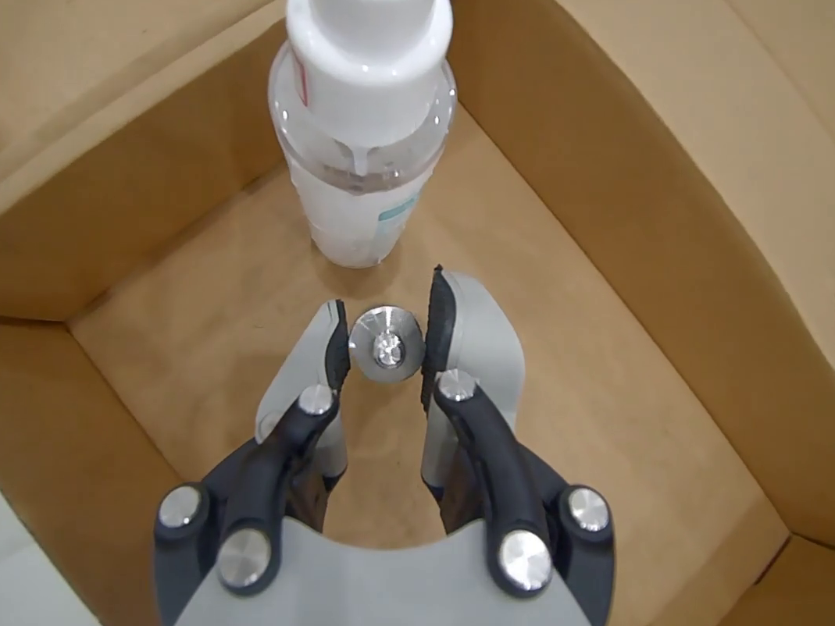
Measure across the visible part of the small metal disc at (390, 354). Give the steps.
Physical size ≈ 2.5 cm
Endpoints: (372, 308), (401, 380)
Apparent size = √((401 − 372)² + (380 − 308)²) = 78 px
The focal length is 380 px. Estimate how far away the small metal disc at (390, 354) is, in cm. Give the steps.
Depth = focal length × physical size / apparent size = 380 × 2.5 / 78 = 12.2 cm
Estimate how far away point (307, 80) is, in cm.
6.3
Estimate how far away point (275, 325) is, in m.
0.165
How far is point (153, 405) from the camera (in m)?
0.156
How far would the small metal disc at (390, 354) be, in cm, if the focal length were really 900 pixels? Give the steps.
Depth = focal length × physical size / apparent size = 900 × 2.5 / 78 = 28.8 cm
